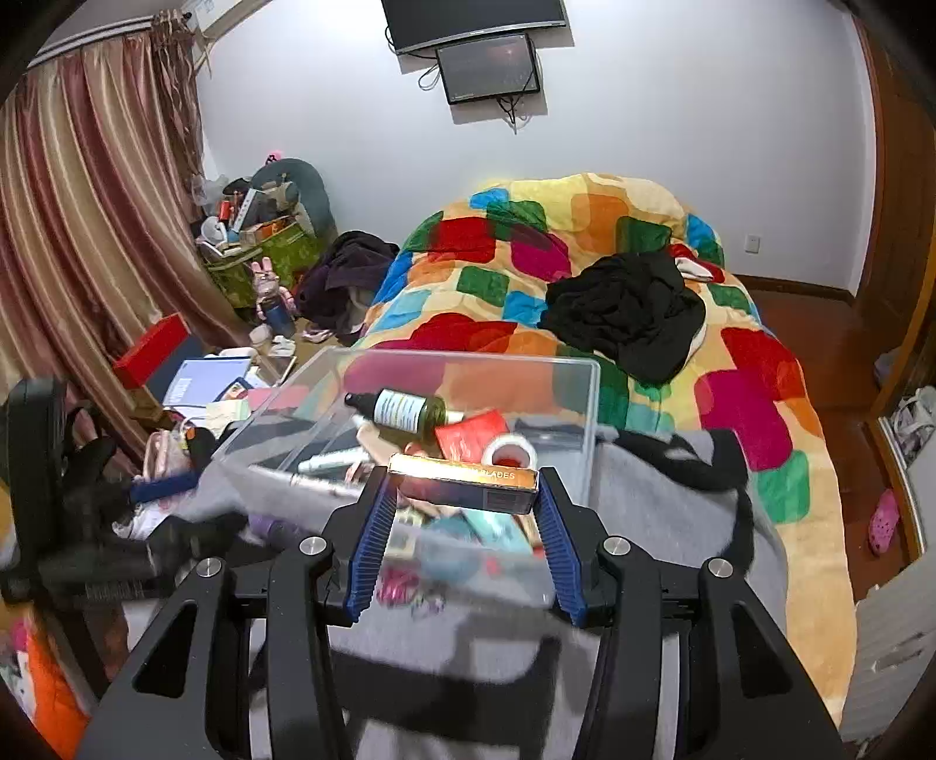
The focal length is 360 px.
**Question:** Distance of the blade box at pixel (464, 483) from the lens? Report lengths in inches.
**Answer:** It's about 4.3 in away.

